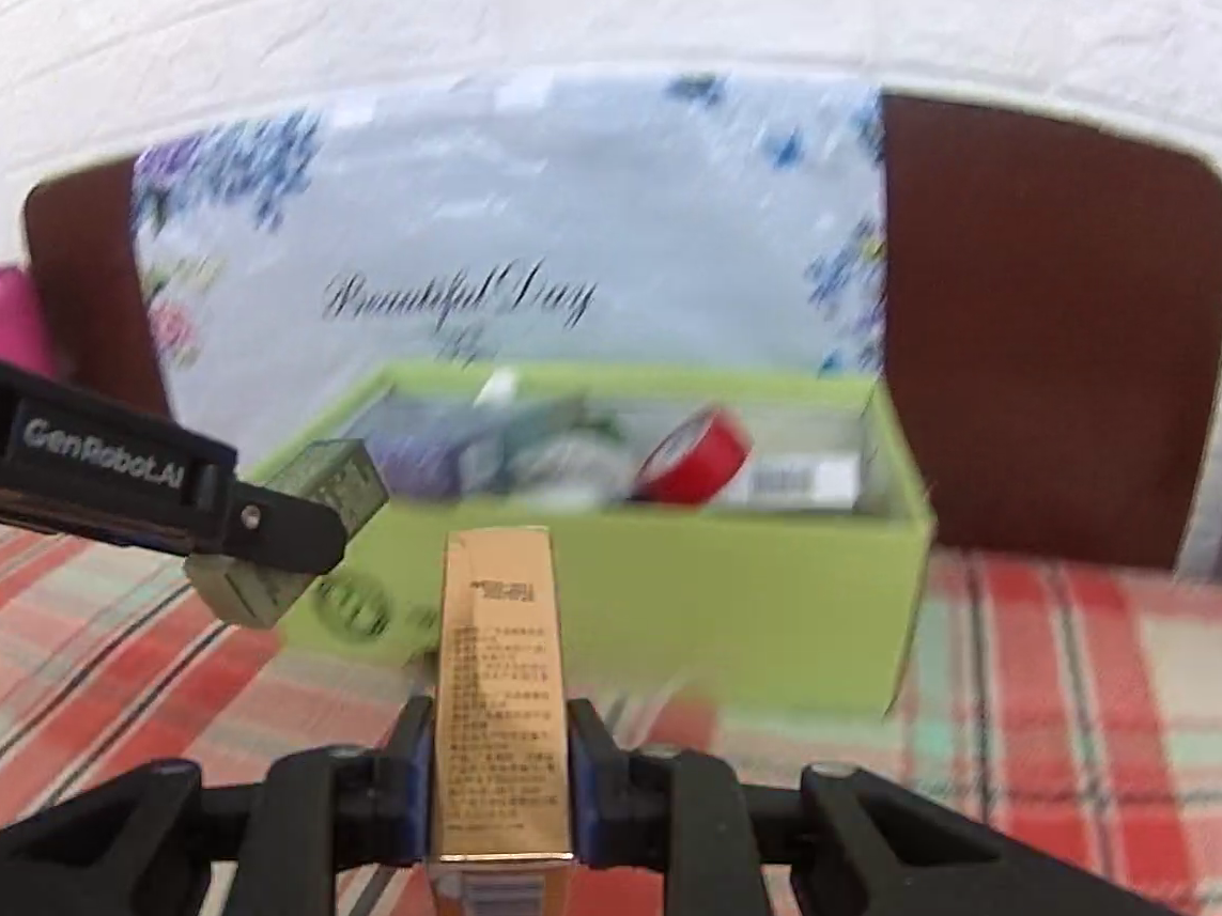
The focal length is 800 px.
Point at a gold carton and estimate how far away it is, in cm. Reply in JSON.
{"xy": [503, 685], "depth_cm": 12.7}
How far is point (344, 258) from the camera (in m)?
0.46
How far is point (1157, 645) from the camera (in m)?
0.28
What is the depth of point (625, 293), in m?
0.41
